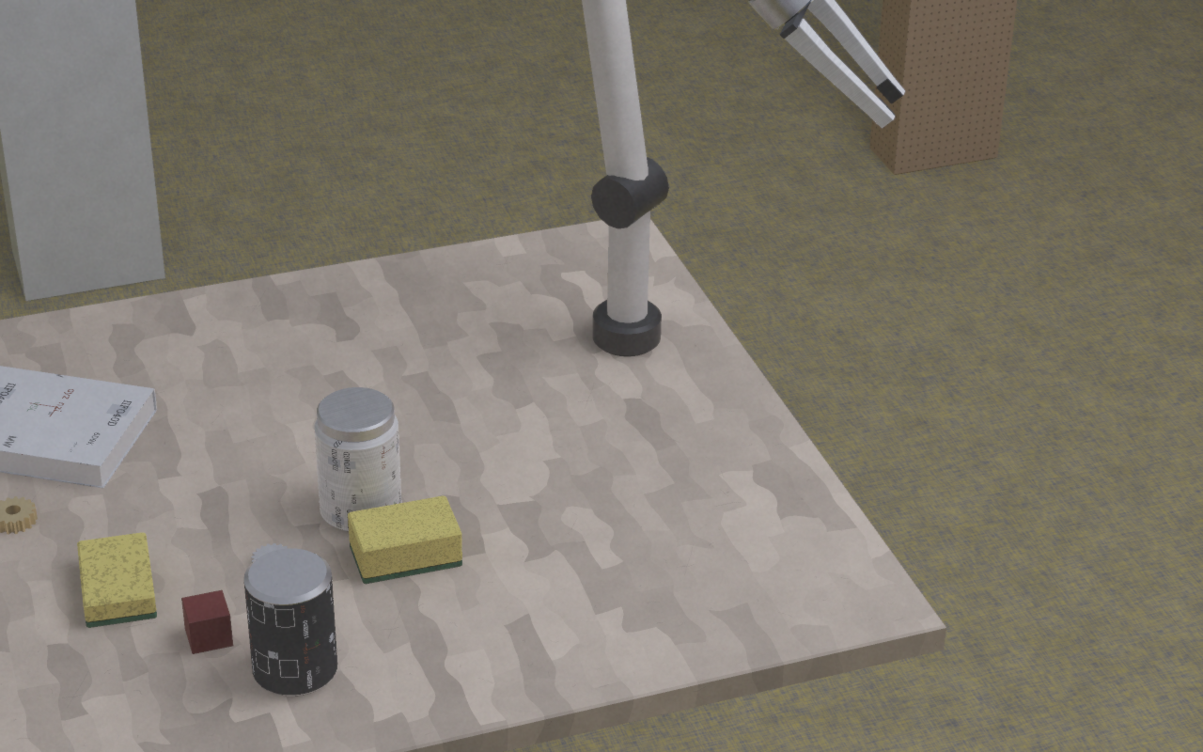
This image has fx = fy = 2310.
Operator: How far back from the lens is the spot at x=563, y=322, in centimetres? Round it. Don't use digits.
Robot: two hundred forty-nine centimetres
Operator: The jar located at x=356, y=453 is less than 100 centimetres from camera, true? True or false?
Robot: false
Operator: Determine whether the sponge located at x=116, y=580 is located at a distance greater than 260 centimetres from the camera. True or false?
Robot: false
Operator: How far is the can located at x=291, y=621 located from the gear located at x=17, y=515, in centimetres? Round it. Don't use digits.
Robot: thirty-eight centimetres
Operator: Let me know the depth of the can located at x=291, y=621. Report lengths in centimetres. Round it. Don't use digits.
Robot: one hundred ninety-four centimetres
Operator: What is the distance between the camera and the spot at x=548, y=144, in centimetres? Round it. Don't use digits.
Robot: four hundred thirty-four centimetres
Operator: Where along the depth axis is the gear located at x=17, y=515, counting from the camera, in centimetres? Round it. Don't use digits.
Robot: two hundred seventeen centimetres
